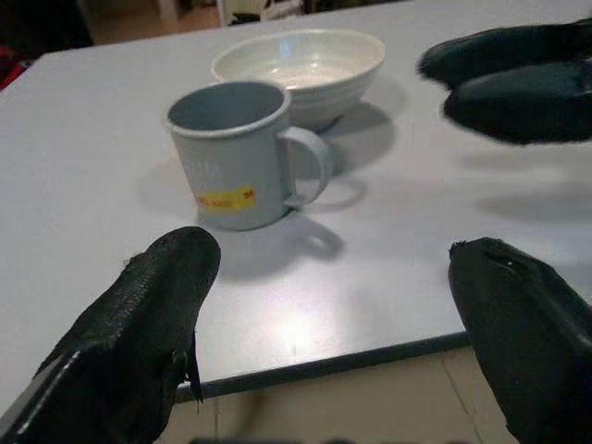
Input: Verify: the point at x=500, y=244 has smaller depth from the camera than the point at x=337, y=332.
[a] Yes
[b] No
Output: a
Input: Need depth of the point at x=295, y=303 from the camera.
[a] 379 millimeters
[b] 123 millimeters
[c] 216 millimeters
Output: c
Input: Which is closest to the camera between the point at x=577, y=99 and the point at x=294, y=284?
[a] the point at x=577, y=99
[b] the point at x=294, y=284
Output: a
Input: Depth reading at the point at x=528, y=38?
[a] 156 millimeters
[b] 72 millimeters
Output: a
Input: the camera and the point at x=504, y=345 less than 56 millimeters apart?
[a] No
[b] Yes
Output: a
